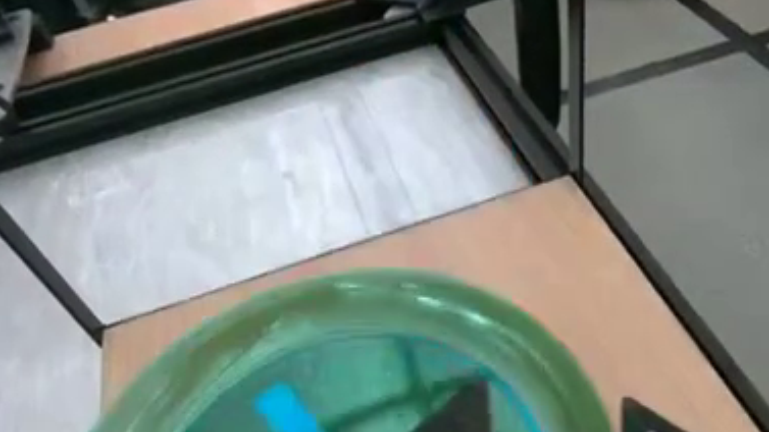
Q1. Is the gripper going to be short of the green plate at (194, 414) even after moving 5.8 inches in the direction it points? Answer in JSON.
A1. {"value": false}

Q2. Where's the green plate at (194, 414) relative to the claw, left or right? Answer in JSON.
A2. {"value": "left"}

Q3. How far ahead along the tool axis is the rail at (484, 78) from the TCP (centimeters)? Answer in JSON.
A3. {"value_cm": 30.8}

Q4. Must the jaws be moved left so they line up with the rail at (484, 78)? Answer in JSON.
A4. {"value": true}

